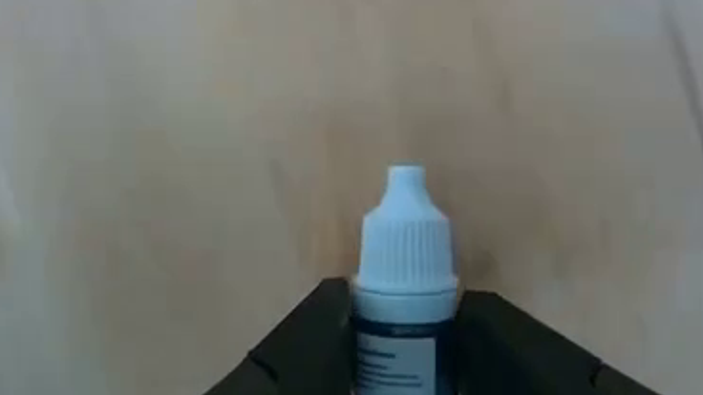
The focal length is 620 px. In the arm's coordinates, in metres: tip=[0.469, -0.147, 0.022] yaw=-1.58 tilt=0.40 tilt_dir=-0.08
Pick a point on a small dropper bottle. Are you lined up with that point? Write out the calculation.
Small dropper bottle: at (404, 321)
Spot straight below the gripper: (411, 311)
Gap right in the picture ~ -0.002 m
Gap up in the picture ~ 0.000 m
Picture right, in the arm's axes = (cos(yaw), sin(yaw)) = (cos(-1.58), sin(-1.58)) = (-0.009, -1.000)
Picture up, in the arm's axes = (-sin(yaw), cos(yaw)) = (1.000, -0.009)
Move = gap right * picture right + gap up * picture up = -0.002 * (-0.009, -1.000) + 0.000 * (1.000, -0.009) = (0.000, 0.002) m
New position = tip + move = (0.469, -0.147) + (0.000, 0.002) = (0.469, -0.145) m
Distance to move = sqrt(0.000**2 + 0.002**2) = 0.002 m
Lined up (within 0.02 m)? 0.002 < 0.02, so yes
